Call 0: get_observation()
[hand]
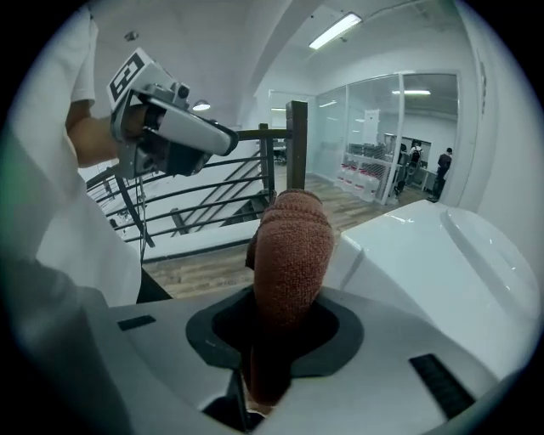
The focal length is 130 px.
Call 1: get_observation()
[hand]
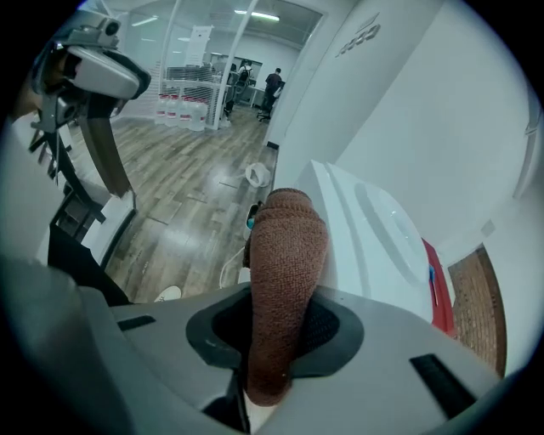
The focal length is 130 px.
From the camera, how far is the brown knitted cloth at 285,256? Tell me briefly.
0.071 m or so.
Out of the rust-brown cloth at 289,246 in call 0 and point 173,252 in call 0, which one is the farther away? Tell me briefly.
I think point 173,252 in call 0.
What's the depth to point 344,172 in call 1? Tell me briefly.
About 0.206 m from the camera.
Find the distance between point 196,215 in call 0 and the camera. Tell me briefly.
Estimated at 2.422 m.
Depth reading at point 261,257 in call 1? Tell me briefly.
0.074 m or so.
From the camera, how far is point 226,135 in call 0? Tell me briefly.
About 0.118 m.
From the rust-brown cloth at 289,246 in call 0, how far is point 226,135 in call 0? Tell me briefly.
approx 0.129 m
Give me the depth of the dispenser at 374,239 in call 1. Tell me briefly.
It's roughly 0.120 m from the lens.
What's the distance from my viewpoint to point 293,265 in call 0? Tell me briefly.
That's 0.068 m.
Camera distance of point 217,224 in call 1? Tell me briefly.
0.963 m, roughly.
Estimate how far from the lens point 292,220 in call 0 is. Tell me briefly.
I'd estimate 0.078 m.
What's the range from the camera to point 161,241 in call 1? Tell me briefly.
Estimated at 0.722 m.
